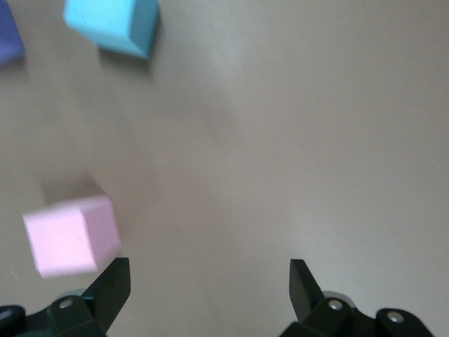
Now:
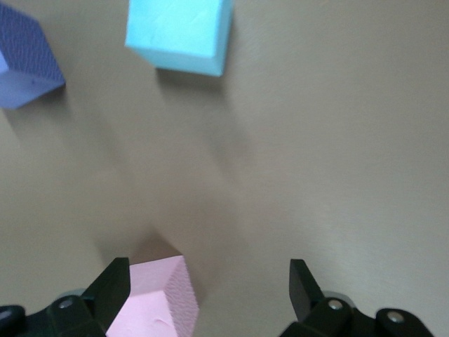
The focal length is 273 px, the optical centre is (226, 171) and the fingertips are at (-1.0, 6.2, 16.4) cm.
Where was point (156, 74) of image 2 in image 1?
[99, 52]
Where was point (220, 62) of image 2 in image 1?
[144, 45]
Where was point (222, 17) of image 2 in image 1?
[138, 9]
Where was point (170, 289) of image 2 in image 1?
[90, 216]
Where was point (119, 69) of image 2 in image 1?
[70, 46]
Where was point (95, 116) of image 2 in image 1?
[48, 82]
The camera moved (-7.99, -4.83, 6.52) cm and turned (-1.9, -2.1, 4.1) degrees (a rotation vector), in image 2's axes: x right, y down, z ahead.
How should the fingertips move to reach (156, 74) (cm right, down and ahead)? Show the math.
Match in image 1: (99, 52)
Lens distortion: small
Without the rotation = (99, 52) rotated by (1.9, 2.1, -4.1) degrees = (101, 52)
Disparity in x = 101 - 156 = -55 px
Pixels from centre = 101 - 226 = -125 px
Depth = (focal length × move right - pixels from centre × move ahead) / disparity = (273 × (-7.99) - (-125) × 6.52) / (-55) = (-2181.27 - (-815)) / (-55) = -1366.27 / (-55) = 24.8 cm
Right of the camera = (x - centre x) × depth / focal length = (156 - 226) × 24.8 / 273 = -6.4 cm
Down from the camera = (y - centre y) × depth / focal length = (74 - 171) × 24.8 / 273 = -8.8 cm
Offset = (right, down, depth) - fingertips = (-6.4, -8.8, 24.8) - (-1.0, 6.2, 16.4) = (-5.4, -15.0, 8.4) cm
Between the fingers? no
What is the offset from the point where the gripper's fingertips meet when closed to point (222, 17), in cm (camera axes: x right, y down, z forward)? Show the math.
Match in image 1: (138, 9)
Lens distortion: small
Without the rotation = (138, 9) rotated by (1.9, 2.1, -4.1) degrees = (136, 5)
Disparity in x = 136 - 222 = -86 px
Pixels from centre = 136 - 226 = -90 px
Depth = (focal length × move right - pixels from centre × move ahead) / disparity = (273 × (-7.99) - (-90) × 6.52) / (-86) = (-2181.27 - (-586.8)) / (-86) = -1594.47 / (-86) = 18.5 cm
Right of the camera ≈ -0.3 cm
Down from the camera ≈ -10.6 cm
Offset = (right, down, depth) - fingertips = (-0.3, -10.6, 18.5) - (-1.0, 6.2, 16.4) = (0.7, -16.8, 2.1) cm
Between the fingers? no
